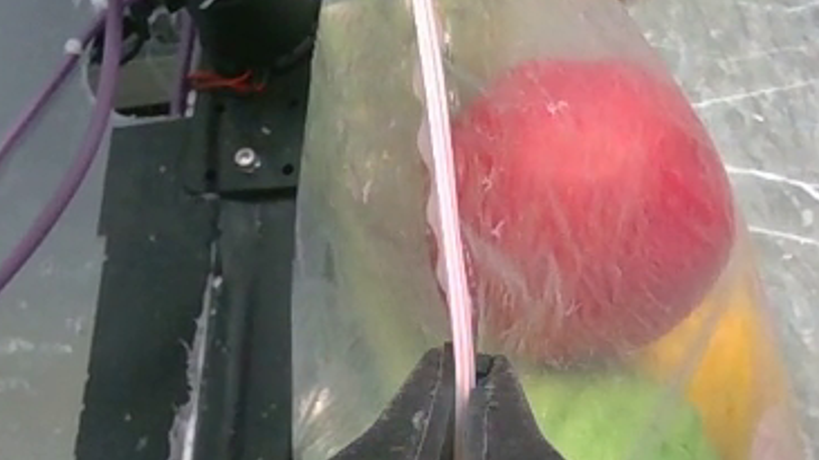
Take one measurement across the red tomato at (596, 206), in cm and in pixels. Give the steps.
True span: about 6.6 cm
Edges: (574, 62), (619, 352)
Span in pixels = sqrt((619 - 574)^2 + (352 - 62)^2) = 293 px
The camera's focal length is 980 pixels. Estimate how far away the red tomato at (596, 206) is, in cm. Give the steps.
Depth = focal length * true span / span in pixels = 980 * 6.6 / 293 = 22.1 cm
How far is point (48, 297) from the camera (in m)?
0.479
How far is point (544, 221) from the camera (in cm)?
20.8
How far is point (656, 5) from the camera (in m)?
0.524
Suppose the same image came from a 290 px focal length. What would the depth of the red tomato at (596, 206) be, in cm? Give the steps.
Depth = focal length * true span / span in pixels = 290 * 6.6 / 293 = 6.5 cm
